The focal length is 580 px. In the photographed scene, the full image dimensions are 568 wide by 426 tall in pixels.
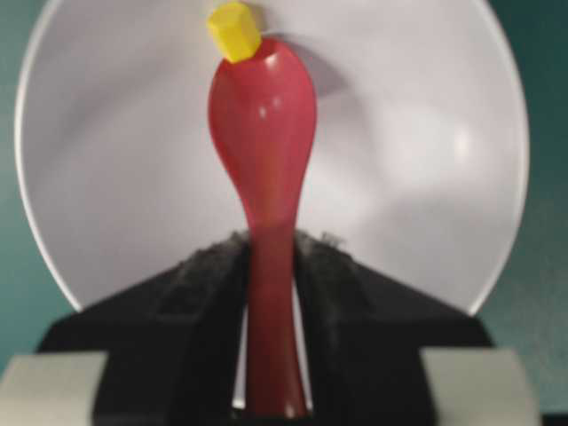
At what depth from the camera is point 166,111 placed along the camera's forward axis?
0.206 metres

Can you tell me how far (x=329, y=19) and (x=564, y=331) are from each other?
0.151 meters

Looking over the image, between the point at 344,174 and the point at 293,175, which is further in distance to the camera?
the point at 344,174

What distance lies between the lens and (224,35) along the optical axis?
0.566 ft

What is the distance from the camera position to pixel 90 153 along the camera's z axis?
0.639ft

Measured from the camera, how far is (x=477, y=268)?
168 millimetres

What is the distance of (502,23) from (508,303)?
10.6 centimetres

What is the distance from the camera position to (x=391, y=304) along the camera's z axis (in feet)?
0.314

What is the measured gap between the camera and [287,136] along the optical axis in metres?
0.178

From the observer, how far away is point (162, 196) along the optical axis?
0.702ft

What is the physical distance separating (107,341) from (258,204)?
0.304ft

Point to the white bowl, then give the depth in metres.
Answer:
[425, 160], 0.194 metres

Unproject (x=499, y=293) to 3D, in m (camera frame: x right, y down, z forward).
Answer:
(0.086, 0.028, 0.228)

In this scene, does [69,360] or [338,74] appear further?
[338,74]

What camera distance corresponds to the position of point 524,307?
0.228 meters

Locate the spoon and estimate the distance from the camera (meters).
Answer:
(262, 123), 0.179 meters

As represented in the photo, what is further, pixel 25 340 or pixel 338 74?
pixel 25 340

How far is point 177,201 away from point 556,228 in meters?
0.143

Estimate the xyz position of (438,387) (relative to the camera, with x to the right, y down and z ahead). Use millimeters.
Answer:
(20, 21, 74)
